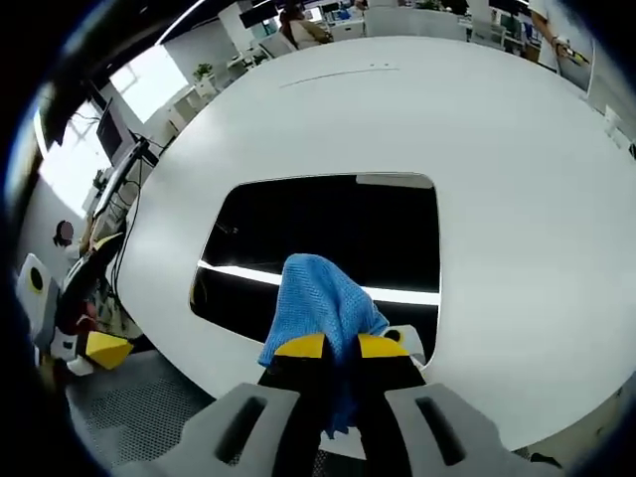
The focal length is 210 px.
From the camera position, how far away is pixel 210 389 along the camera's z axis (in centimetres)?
13.4

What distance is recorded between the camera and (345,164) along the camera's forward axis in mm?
204

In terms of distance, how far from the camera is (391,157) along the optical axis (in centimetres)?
19.4

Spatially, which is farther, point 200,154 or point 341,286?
point 200,154

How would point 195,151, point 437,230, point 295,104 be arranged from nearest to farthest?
1. point 437,230
2. point 295,104
3. point 195,151

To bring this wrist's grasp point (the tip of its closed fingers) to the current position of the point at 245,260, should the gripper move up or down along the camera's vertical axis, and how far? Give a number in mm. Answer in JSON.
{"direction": "up", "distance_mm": 38}

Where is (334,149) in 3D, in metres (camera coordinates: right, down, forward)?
(0.006, -0.105, 0.222)

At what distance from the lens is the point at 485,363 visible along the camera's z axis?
95mm

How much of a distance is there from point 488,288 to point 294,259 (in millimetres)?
141

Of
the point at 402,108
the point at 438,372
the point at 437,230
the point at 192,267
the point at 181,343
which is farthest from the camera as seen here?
the point at 402,108

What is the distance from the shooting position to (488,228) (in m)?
0.14

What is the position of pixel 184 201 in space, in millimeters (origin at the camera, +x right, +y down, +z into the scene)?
(-233, -65, 274)

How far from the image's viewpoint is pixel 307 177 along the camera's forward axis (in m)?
0.20

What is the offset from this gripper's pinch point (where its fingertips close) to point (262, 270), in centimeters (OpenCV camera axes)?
(-6.7, -3.1, 4.1)

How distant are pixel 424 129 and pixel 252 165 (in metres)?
0.22

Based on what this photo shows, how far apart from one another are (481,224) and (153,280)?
0.39m

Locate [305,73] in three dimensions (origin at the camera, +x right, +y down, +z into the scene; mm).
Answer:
(-62, -449, 420)

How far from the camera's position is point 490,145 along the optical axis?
171 mm

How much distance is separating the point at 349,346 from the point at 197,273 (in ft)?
0.59

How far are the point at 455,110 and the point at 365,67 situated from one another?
278 millimetres

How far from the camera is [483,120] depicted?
193 mm

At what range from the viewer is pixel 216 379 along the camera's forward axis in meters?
0.14

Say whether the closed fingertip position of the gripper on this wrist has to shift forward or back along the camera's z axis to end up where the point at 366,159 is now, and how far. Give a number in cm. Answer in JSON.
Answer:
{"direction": "forward", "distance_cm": 7.3}

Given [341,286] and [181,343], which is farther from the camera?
[181,343]

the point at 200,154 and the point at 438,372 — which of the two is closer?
the point at 438,372

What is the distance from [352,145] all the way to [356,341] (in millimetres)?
199

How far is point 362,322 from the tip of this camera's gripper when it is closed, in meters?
0.03
